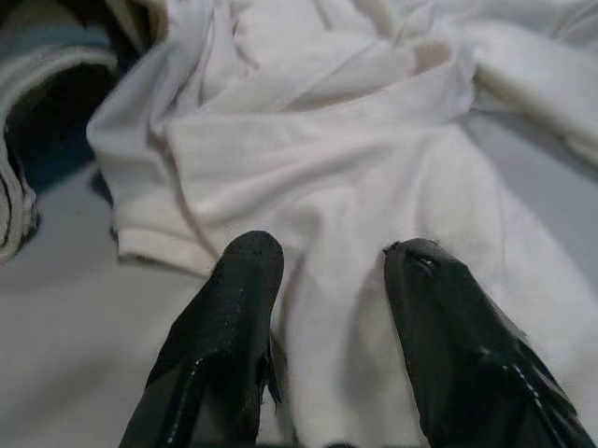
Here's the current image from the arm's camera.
Question: In the actual world, the white garment at 355,196 is how far from the spot at pixel 72,427 in m? Answer in JSON.
Answer: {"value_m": 0.101}

Question: Estimate how far from the lens the white garment at 355,196 is. In m, please. Answer in JSON.
Answer: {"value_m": 0.122}

Question: What is the distance between the camera and the spot at pixel 334,106 in m? Answer in JSON.
Answer: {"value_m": 0.133}

Question: Can you estimate how far the spot at pixel 423,140 is from the spot at pixel 334,106 in m? Answer in JSON.
Answer: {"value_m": 0.034}

